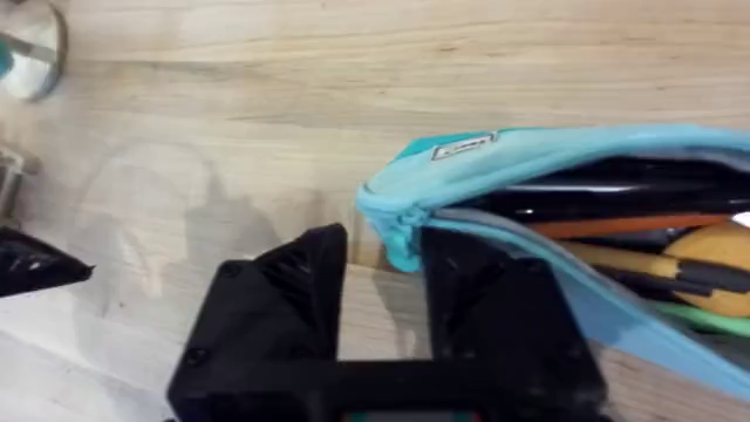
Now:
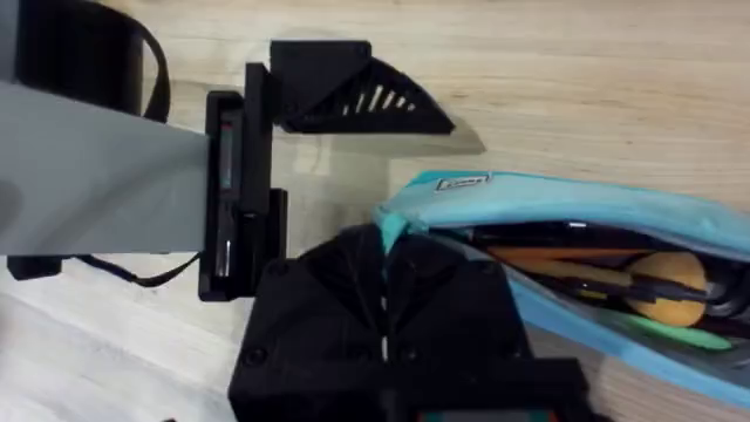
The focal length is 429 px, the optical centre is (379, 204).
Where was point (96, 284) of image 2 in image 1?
[60, 299]
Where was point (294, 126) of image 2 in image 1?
moved
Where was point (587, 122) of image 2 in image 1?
[607, 67]
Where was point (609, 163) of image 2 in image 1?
[638, 115]
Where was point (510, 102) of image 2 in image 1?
[510, 51]
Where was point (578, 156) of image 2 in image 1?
[598, 110]
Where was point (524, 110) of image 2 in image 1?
[528, 60]
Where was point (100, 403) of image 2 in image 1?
out of view
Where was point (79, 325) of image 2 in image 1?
[45, 345]
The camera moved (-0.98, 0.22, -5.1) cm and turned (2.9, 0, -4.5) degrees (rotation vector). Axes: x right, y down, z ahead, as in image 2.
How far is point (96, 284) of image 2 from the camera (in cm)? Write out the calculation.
In image 1: (60, 299)
Lens distortion: small
Without the rotation = (60, 299) rotated by (-2.9, 0, 4.5) degrees = (49, 296)
Parallax in x = 49 − 96 = -47 px
Pixels from centre = 49 − 379 = -330 px
Depth = (focal length × move right − pixels from centre × move ahead) ÷ parallax = (429 × (-0.98) − (-330) × (-5.1)) ÷ (-47) = (-420.42 − 1683) ÷ (-47) = -2103.42 ÷ (-47) = 44.8 cm
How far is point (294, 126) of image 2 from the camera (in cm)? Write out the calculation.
In image 1: it moved, so can't triangulate
Depth by eye ≈ 22.9 cm
